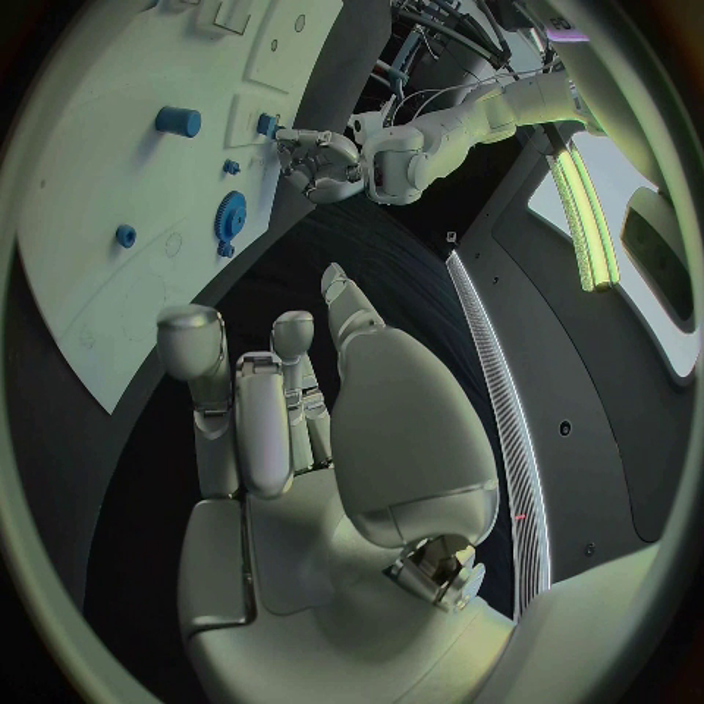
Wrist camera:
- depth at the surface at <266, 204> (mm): 317
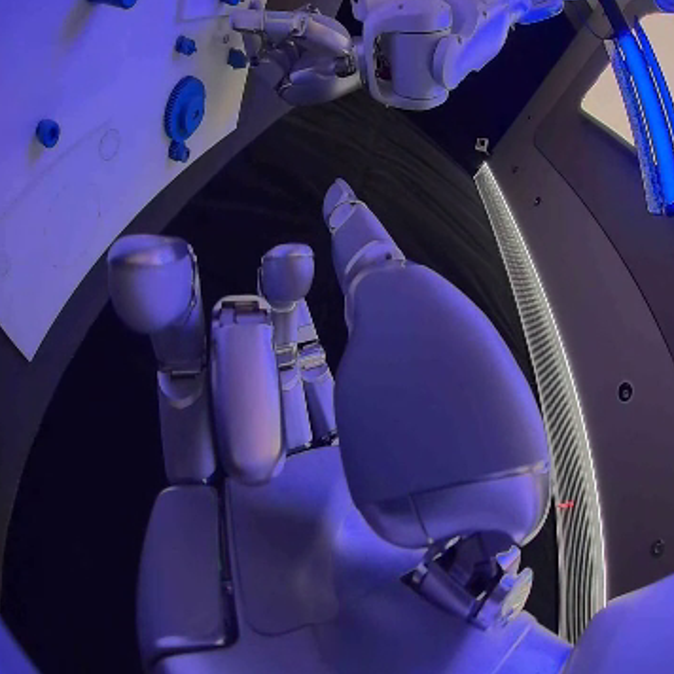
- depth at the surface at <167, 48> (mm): 136
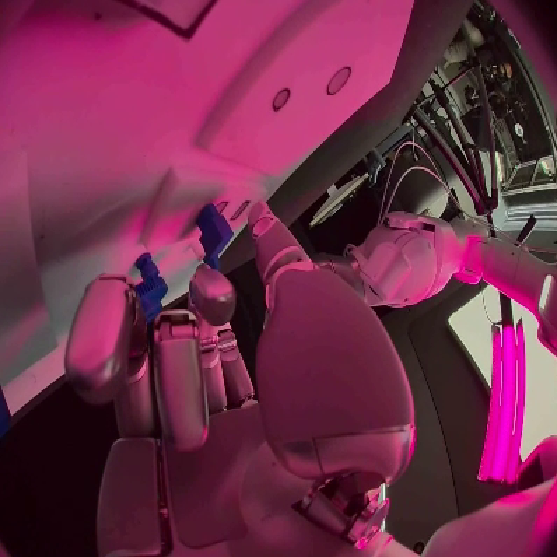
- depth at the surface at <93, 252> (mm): 66
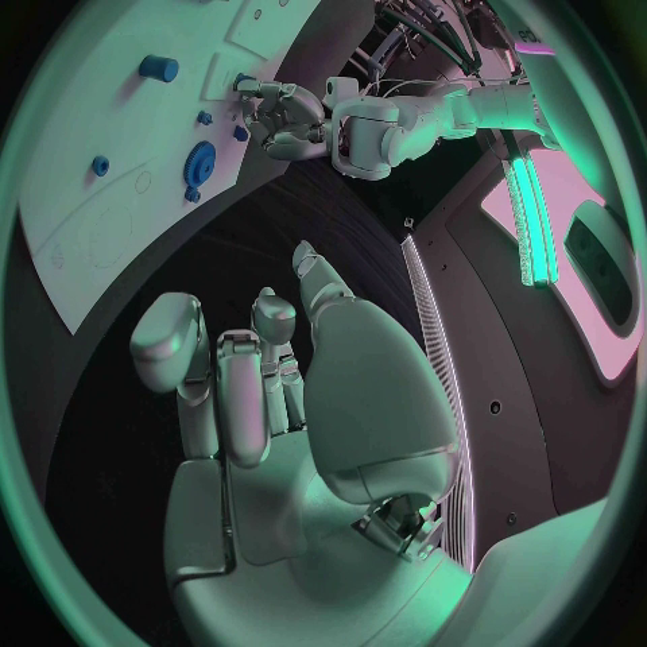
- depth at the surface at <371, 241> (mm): 1863
